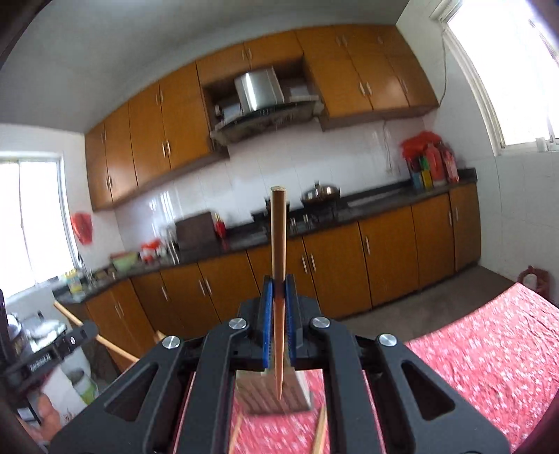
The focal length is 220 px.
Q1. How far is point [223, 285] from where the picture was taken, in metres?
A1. 1.4 m

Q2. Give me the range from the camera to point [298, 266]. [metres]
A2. 1.4 m

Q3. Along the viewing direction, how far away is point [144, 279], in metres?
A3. 1.5 m

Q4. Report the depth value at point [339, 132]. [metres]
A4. 1.8 m

